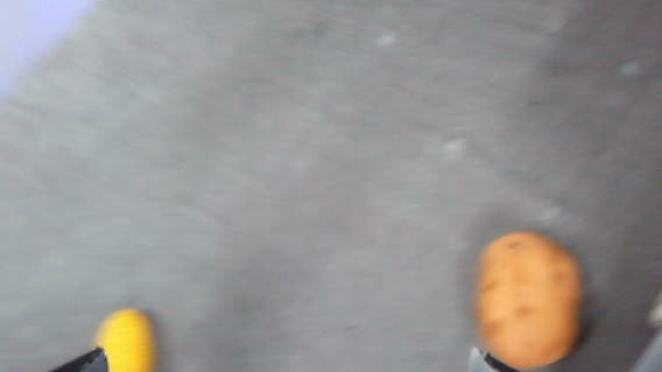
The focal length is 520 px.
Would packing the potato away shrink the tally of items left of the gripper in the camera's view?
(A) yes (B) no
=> B
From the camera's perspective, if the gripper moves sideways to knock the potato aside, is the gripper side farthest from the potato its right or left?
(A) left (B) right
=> A
